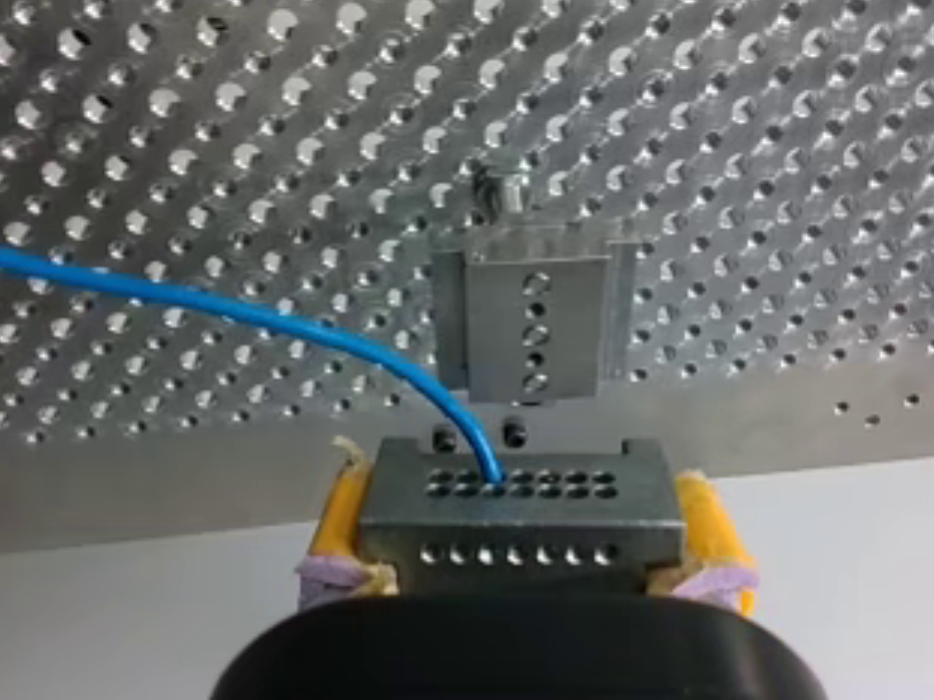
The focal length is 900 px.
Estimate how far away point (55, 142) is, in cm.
28.1
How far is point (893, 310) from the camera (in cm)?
35.8
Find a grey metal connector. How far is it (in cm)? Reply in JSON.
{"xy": [518, 509], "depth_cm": 11.6}
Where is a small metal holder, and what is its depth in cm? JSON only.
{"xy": [527, 328], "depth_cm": 19.9}
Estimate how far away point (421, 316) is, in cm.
33.7
